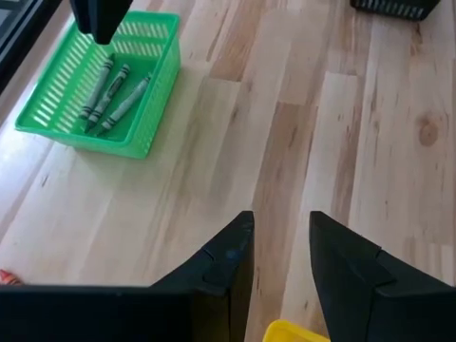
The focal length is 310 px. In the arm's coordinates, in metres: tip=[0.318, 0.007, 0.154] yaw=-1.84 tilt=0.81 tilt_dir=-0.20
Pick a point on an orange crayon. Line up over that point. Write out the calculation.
Orange crayon: pixel (4, 274)
Going straight down, the gripper lands at: (285, 282)
Offset right in the image ≈ -0.249 m
Offset up in the image ≈ 0.009 m
Image right, in the arm's axes = (cos(yaw), sin(yaw)) = (cos(-1.84), sin(-1.84)) = (-0.266, -0.964)
Image up, in the arm's axes = (-sin(yaw), cos(yaw)) = (0.964, -0.266)
Move = offset right · image right + offset up · image up = -0.249 · (-0.266, -0.964) + 0.009 · (0.964, -0.266) = (0.075, 0.238) m
Target = tip + move = (0.318, 0.007) + (0.075, 0.238) = (0.393, 0.245) m
Length of the move = √(0.075² + 0.238²) = 0.250 m
Already lined up (within 0.02 m)? 0.250 ≥ 0.02, so no
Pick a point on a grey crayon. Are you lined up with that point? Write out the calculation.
Grey crayon: pixel (105, 69)
Going straight down, the gripper lands at: (285, 282)
Offset right in the image ≈ -0.193 m
Offset up in the image ≈ 0.229 m
Image right, in the arm's axes = (cos(yaw), sin(yaw)) = (cos(-1.84), sin(-1.84)) = (-0.266, -0.964)
Image up, in the arm's axes = (-sin(yaw), cos(yaw)) = (0.964, -0.266)
Move = offset right · image right + offset up · image up = -0.193 · (-0.266, -0.964) + 0.229 · (0.964, -0.266) = (0.272, 0.125) m
Target = tip + move = (0.318, 0.007) + (0.272, 0.125) = (0.590, 0.132) m
Length of the move = √(0.272² + 0.125²) = 0.299 m
Lined up (within 0.02 m)? 0.299 ≥ 0.02, so no
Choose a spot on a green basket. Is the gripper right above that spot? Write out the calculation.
Green basket: pixel (143, 46)
Going straight down, the gripper lands at: (285, 282)
Offset right in the image ≈ -0.146 m
Offset up in the image ≈ 0.246 m
Image right, in the arm's axes = (cos(yaw), sin(yaw)) = (cos(-1.84), sin(-1.84)) = (-0.266, -0.964)
Image up, in the arm's axes = (-sin(yaw), cos(yaw)) = (0.964, -0.266)
Move = offset right · image right + offset up · image up = -0.146 · (-0.266, -0.964) + 0.246 · (0.964, -0.266) = (0.276, 0.075) m
Target = tip + move = (0.318, 0.007) + (0.276, 0.075) = (0.594, 0.082) m
Length of the move = √(0.276² + 0.075²) = 0.286 m
Lined up (within 0.02 m)? 0.286 ≥ 0.02, so no
